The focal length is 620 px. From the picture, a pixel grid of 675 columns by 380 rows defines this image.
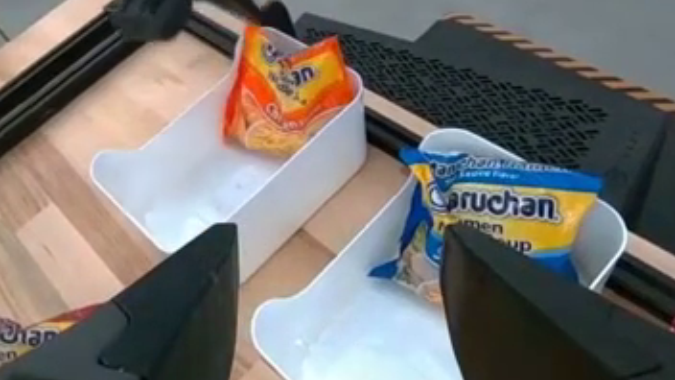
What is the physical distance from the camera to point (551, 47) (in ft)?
5.534

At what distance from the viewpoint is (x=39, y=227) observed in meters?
0.555

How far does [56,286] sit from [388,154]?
0.305 meters

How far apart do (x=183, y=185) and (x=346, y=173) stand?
14.7cm

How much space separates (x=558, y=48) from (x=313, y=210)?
1391 mm

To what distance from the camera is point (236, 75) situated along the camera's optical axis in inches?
20.71

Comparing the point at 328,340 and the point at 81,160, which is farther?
the point at 81,160

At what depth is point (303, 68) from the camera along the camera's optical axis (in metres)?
0.477

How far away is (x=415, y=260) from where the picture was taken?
414 millimetres

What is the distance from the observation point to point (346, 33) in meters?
1.028

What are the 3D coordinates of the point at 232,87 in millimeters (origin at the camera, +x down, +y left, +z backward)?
(-91, 93, -535)

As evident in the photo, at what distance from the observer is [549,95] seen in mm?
880

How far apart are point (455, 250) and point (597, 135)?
2.633 ft

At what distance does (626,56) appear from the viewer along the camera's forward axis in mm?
1624

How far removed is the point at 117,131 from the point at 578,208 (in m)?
0.444

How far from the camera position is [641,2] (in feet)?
5.652

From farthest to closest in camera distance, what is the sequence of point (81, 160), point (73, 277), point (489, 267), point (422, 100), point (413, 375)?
point (422, 100) → point (81, 160) → point (73, 277) → point (413, 375) → point (489, 267)

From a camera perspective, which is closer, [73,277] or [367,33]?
[73,277]

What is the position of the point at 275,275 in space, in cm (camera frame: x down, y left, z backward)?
(6.6, 5.0, -48.1)

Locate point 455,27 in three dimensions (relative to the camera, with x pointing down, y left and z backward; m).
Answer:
(-0.473, -0.339, -1.789)

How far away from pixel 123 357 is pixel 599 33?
6.018ft

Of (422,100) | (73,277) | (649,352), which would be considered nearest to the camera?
(649,352)

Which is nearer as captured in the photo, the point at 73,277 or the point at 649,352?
the point at 649,352
